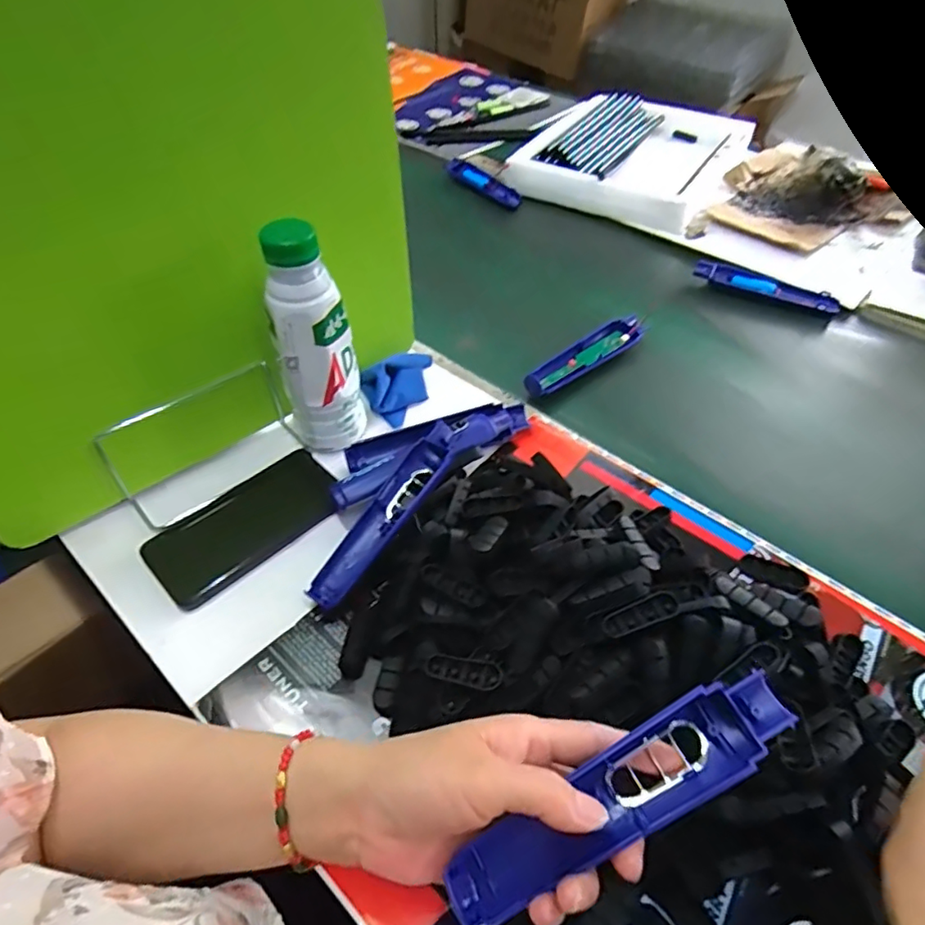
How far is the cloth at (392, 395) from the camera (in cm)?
58.6
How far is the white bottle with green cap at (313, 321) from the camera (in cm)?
47.7
